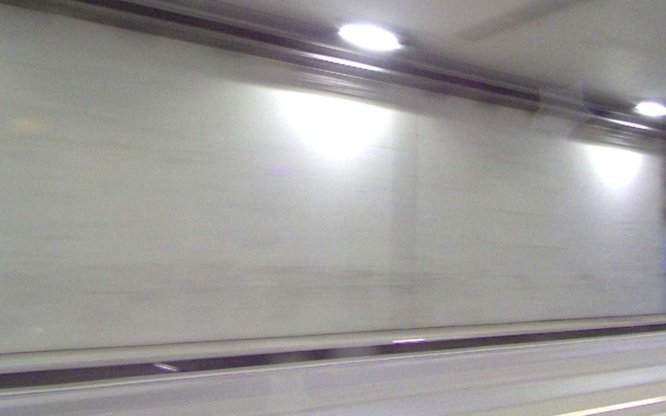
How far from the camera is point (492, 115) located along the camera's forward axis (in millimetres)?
13638

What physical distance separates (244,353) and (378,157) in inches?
189

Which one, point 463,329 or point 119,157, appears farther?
point 463,329

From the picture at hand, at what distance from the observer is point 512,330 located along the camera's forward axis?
11670 millimetres

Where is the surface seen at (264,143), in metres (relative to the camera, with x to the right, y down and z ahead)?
(-1.12, -0.99, 10.08)

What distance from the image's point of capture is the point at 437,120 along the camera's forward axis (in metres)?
12.6

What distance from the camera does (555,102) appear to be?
1440 centimetres

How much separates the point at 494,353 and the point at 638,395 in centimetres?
256

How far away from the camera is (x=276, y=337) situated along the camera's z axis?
8.82 m

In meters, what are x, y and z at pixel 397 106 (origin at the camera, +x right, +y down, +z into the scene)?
(1.13, -1.77, 11.96)

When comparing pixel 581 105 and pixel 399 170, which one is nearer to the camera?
pixel 399 170

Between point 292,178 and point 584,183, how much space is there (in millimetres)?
8267

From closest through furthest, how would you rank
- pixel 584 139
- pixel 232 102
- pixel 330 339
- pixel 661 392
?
pixel 661 392 → pixel 330 339 → pixel 232 102 → pixel 584 139

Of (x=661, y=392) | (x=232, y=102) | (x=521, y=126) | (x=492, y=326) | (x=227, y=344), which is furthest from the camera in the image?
(x=521, y=126)

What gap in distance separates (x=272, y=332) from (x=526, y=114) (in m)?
7.94

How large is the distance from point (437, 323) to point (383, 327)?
132 cm

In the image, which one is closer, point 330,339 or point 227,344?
point 227,344

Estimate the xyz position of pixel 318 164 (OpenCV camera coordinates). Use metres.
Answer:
(-0.27, -0.70, 10.77)

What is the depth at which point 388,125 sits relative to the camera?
38.7 ft

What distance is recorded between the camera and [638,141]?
17.2 m

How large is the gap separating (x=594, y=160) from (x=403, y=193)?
623 centimetres

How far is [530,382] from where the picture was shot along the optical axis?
7.35m

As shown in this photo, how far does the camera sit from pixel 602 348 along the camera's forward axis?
10220mm
